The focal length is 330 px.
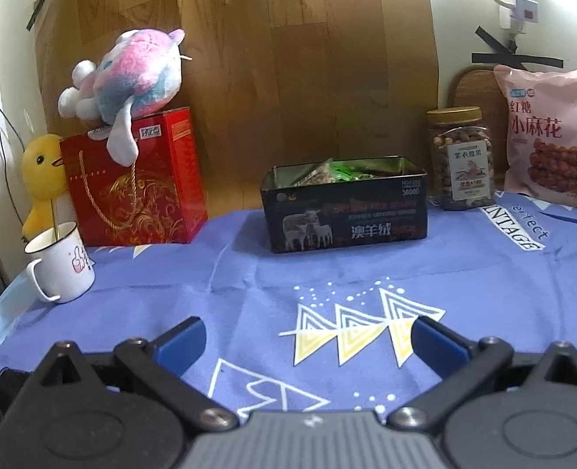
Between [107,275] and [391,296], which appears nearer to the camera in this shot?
[391,296]

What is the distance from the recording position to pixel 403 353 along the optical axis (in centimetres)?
23.1

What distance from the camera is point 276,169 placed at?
0.48m

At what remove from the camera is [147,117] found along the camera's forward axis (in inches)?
15.50

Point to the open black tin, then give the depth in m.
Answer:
(344, 210), 0.377 m

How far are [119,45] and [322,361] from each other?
47.9cm

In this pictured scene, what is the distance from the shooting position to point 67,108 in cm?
39.4

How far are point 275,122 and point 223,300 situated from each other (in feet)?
1.02

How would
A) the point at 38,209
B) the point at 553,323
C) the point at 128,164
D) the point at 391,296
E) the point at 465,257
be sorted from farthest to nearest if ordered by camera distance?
the point at 38,209
the point at 128,164
the point at 465,257
the point at 391,296
the point at 553,323

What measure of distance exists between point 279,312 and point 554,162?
466 mm

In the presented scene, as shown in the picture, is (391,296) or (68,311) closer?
(391,296)

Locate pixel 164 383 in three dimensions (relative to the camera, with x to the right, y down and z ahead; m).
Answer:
(-0.031, 0.037, 0.071)

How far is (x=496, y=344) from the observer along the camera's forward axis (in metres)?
0.08

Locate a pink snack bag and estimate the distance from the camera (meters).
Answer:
(561, 135), 0.351 meters

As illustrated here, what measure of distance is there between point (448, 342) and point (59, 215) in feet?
1.86

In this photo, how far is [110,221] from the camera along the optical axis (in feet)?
1.51

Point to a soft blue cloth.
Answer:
(261, 275)

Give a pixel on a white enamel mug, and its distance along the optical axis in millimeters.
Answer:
[61, 265], 342 millimeters

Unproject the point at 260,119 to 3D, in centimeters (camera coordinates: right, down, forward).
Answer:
(-4.7, -18.6, 50.7)

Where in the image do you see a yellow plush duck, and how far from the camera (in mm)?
(41,179), 418 mm

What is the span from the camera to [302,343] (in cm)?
26.0

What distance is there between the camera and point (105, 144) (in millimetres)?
408

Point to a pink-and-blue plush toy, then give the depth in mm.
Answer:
(129, 73), 351 mm
